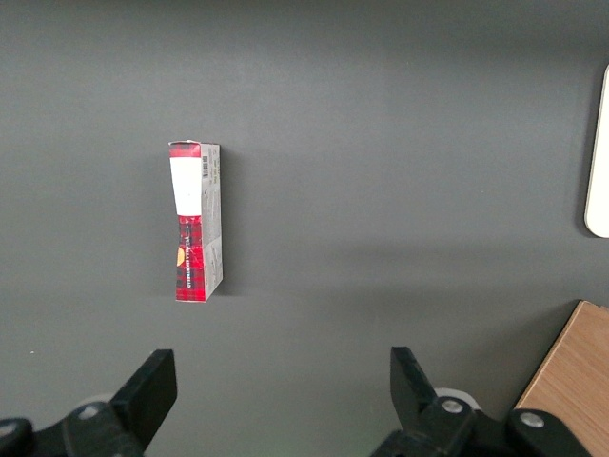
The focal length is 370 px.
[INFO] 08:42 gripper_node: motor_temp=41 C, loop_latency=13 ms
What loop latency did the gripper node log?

13 ms

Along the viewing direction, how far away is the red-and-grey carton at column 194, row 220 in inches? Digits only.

17.5

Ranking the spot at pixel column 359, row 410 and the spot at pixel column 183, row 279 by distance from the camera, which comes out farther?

spot at pixel column 359, row 410

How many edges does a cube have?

Twelve

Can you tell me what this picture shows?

A narrow red, white and grey box rests on a plain grey surface, with black gripper fingers at the bottom, a wood-grained piece at the lower right and part of a white object at the right edge.

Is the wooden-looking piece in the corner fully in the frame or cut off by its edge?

Cut off by the edge

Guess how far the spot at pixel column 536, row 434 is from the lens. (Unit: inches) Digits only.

3.4

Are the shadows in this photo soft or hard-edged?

Soft

